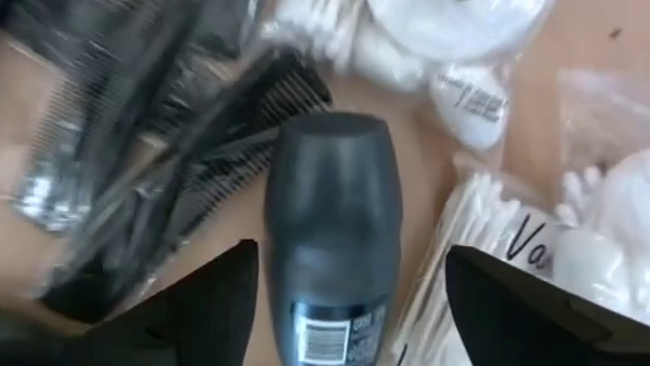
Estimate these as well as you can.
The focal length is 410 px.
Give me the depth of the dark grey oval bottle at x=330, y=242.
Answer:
about 113 millimeters
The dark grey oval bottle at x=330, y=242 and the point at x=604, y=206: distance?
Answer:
about 104 millimeters
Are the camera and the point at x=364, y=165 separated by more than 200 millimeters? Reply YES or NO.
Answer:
NO
